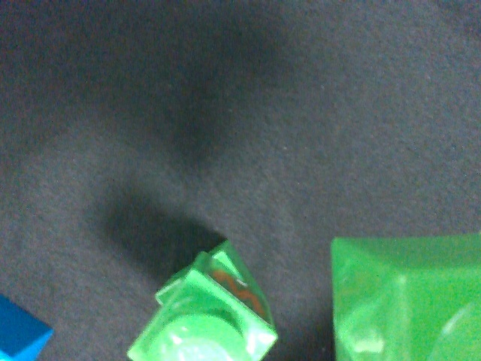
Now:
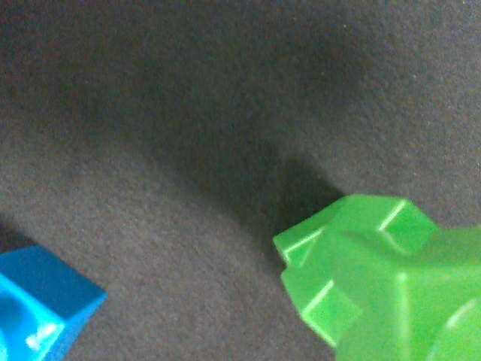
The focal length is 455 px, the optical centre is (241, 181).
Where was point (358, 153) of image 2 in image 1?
[246, 209]
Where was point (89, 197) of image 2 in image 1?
[35, 254]
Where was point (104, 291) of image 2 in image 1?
[51, 327]
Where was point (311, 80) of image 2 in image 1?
[206, 152]
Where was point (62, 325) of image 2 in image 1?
out of view
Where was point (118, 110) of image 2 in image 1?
[54, 184]
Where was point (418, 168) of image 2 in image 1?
[293, 219]
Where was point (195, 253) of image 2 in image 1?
[121, 295]
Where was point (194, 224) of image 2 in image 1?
[119, 271]
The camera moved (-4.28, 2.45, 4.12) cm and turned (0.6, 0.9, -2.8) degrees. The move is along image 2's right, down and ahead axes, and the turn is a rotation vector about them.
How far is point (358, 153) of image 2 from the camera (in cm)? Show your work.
In image 1: (246, 209)
Lens distortion: small
With the camera's turn undone = (246, 209) rotated by (-0.6, -0.9, 2.8) degrees = (237, 214)
Shift in x = 237 - 358 = -121 px
Pixels from centre = 237 - 241 = -4 px
Depth = (focal length * move right - pixels from centre * move ahead) / shift = (455 * (-4.28) - (-4) * 4.12) / (-121) = (-1947.4 - (-16.48)) / (-121) = -1930.92 / (-121) = 16.0 cm
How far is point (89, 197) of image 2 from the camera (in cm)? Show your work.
In image 1: (35, 254)
Lens distortion: small
With the camera's turn undone = (35, 254) rotated by (-0.6, -0.9, 2.8) degrees = (23, 249)
Shift in x = 23 - 89 = -66 px
Pixels from centre = 23 - 241 = -218 px
Depth = (focal length * move right - pixels from centre * move ahead) / shift = (455 * (-4.28) - (-218) * 4.12) / (-66) = (-1947.4 - (-898.16)) / (-66) = -1049.24 / (-66) = 15.9 cm
